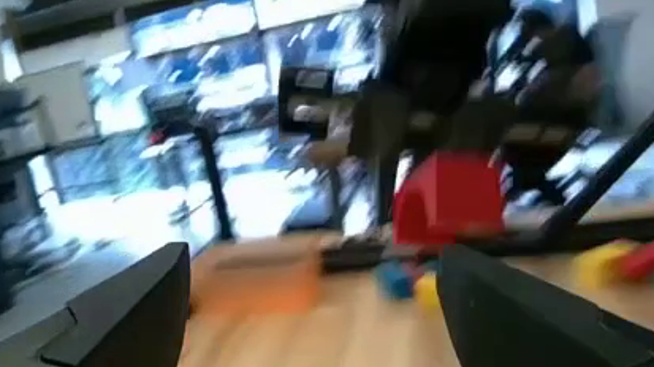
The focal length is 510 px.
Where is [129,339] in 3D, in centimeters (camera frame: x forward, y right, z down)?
(6.9, -2.8, 2.2)

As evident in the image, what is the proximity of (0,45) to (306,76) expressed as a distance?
215.98 inches

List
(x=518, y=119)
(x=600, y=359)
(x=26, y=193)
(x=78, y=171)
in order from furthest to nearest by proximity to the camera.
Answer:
(x=78, y=171), (x=26, y=193), (x=518, y=119), (x=600, y=359)

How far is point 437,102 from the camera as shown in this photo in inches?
12.30

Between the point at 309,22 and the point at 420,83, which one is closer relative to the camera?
the point at 420,83

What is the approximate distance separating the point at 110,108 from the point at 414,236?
15.150 feet

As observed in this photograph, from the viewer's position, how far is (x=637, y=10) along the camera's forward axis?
3.512 metres

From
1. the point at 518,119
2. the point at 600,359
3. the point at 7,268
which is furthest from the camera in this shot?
the point at 7,268

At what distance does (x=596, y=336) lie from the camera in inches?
2.77

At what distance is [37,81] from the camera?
440.4 centimetres

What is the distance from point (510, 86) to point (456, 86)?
0.099ft

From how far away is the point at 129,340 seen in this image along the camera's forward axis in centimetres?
6.9

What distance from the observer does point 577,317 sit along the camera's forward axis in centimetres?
7.6

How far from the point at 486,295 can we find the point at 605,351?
0.025m

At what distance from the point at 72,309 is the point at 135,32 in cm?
472.0

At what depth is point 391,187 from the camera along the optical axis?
316 mm

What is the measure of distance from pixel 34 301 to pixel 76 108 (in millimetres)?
1795

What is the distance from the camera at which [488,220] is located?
0.272 meters

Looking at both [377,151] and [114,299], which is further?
[377,151]

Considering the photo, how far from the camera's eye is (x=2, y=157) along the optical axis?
392.2cm

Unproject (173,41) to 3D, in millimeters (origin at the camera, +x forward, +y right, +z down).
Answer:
(4230, -1305, -1205)

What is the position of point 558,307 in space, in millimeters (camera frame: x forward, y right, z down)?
(79, 33, 18)

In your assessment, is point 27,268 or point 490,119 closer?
point 490,119
